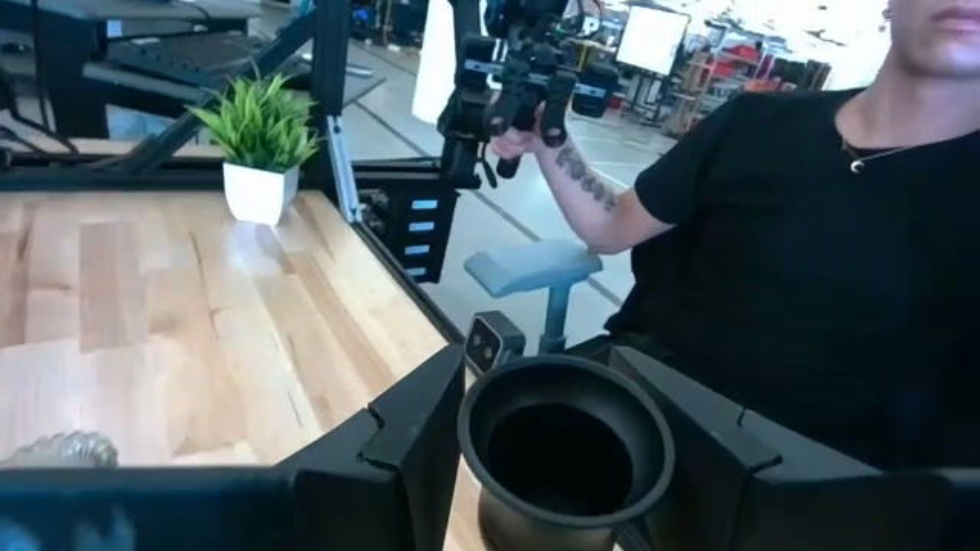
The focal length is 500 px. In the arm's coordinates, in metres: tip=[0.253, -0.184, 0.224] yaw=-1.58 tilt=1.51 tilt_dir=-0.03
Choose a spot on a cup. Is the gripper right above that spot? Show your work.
Cup: at (564, 447)
Spot straight below the gripper: below the image
Offset right in the image ≈ 0.005 m
Offset up in the image ≈ -0.016 m, after correcting for the viewing angle (in raw pixels, the point is above the landing spot)
Image right, in the arm's axes = (cos(yaw), sin(yaw)) = (cos(-1.58), sin(-1.58)) = (-0.009, -1.000)
Image up, in the arm's axes = (-sin(yaw), cos(yaw)) = (1.000, -0.009)
Move = offset right × image right + offset up × image up = 0.005 × (-0.009, -1.000) + (-0.016) × (1.000, -0.009) = (-0.016, -0.005) m
Goal = tip + move = (0.253, -0.184) + (-0.016, -0.005) = (0.237, -0.189) m
Length of the move = √((-0.016)² + (-0.005)²) = 0.017 m
Lined up (within 0.02 m)? 0.017 < 0.02, so yes
